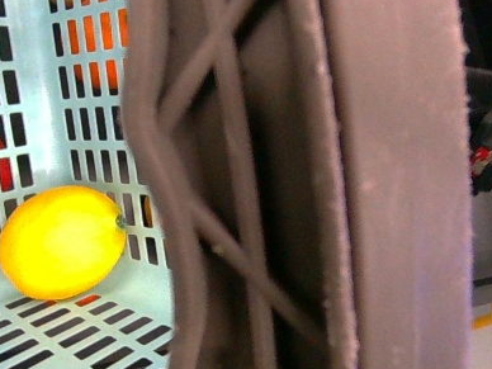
The true width of the lemon at [62, 240] is 7.3 centimeters.
The lemon at [62, 240] appears at a camera distance of 29.0 centimeters.
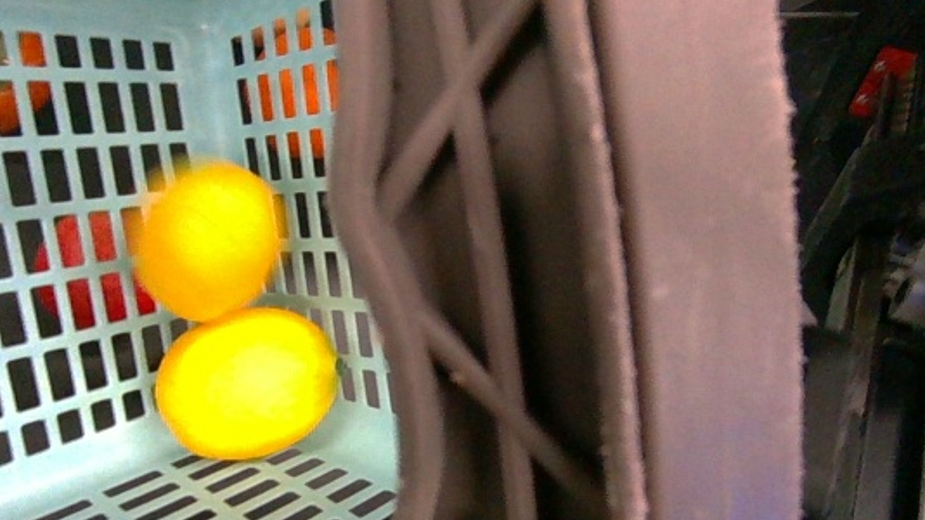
The lemon at [246, 382] appears at a camera distance of 28.3 centimeters.
